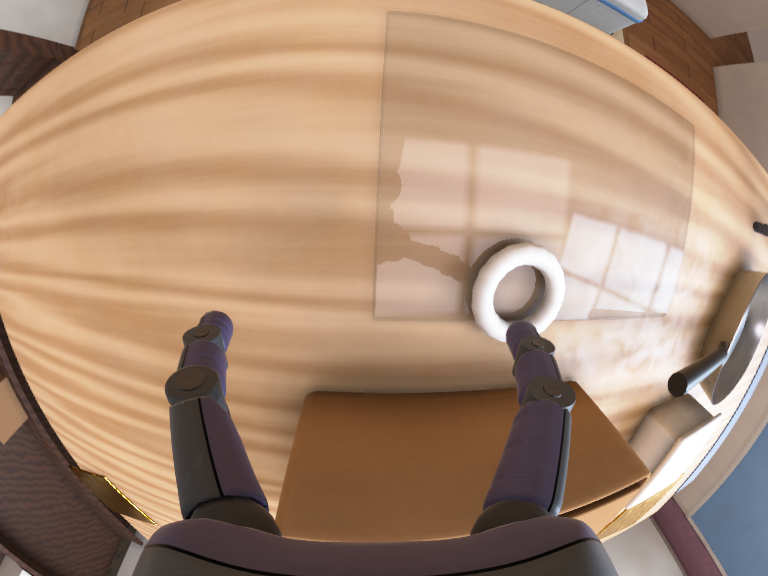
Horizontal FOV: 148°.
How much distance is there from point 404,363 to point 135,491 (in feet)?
1.762

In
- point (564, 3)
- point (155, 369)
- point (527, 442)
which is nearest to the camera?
point (527, 442)

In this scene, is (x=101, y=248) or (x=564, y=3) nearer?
(x=101, y=248)

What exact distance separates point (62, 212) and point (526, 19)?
40.5 cm

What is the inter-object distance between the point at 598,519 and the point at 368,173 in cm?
27.2

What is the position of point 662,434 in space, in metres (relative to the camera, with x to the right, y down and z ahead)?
(0.351, 0.185, 0.223)

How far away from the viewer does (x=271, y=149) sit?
15.4cm

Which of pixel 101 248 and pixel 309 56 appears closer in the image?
pixel 309 56

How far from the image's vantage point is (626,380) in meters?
0.235

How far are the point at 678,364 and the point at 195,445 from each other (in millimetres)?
470

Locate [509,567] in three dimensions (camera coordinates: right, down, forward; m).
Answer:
(0.017, 0.039, 0.025)

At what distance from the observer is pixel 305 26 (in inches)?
4.98

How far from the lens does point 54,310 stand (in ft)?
0.586

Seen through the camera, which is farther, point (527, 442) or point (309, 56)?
point (309, 56)

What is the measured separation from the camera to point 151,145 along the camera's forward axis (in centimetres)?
14.3

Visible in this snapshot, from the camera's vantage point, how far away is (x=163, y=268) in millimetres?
174

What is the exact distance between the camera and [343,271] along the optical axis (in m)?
0.182

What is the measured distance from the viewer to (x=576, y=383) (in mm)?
217

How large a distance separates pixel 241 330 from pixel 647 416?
0.477m

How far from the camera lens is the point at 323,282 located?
183 millimetres

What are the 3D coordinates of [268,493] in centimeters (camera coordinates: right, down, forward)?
(-13.2, 23.6, 26.6)

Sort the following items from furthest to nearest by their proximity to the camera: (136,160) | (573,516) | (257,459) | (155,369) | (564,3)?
(564,3) → (257,459) → (155,369) → (136,160) → (573,516)

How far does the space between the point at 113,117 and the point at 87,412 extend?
0.366 meters
